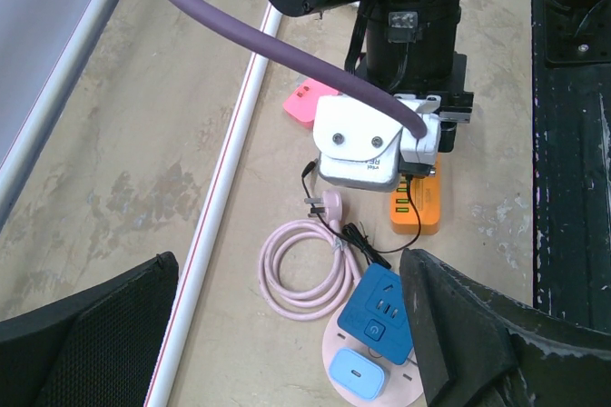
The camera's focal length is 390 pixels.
[request] To reach the blue socket adapter at (372, 318) in this image, which way should the orange power strip at (426, 186) go vertically?
[reply] Down
[request] Quick check: if the gripper pushes 10 inches straight ahead, do the fingertips go beyond the orange power strip at (426, 186)? Yes or no?
[reply] Yes
[request] Which way do you shift the gripper sideways to widen the gap between it and the orange power strip at (426, 186)?
[reply] Left
[request] Would moving right or moving left take the gripper away from the blue socket adapter at (372, 318)?
[reply] Left
